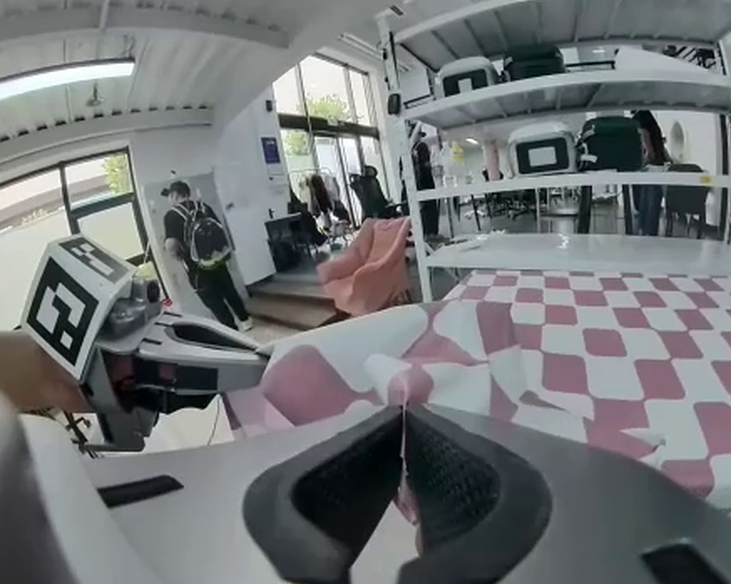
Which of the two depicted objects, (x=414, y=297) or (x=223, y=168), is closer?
(x=414, y=297)

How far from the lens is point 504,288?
1.914ft

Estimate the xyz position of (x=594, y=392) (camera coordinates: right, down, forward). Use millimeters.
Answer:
(293, 140, 240)

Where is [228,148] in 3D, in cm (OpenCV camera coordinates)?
(-209.3, -206.4, 327.9)

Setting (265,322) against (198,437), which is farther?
(265,322)

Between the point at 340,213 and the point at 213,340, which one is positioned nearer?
the point at 213,340

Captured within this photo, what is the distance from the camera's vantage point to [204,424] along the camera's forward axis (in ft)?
4.873

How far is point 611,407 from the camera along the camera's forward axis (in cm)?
21.0

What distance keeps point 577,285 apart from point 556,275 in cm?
8.4

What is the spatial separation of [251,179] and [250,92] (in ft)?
4.387

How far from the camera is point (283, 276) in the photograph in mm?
3533

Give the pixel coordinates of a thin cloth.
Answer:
(629,340)

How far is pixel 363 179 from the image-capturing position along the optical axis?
2870 millimetres

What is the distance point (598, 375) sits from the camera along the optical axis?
25.9 cm

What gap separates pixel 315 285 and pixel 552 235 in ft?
7.823

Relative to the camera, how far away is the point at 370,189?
9.442 feet

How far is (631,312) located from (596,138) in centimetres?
90.6

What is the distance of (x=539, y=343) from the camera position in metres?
0.363
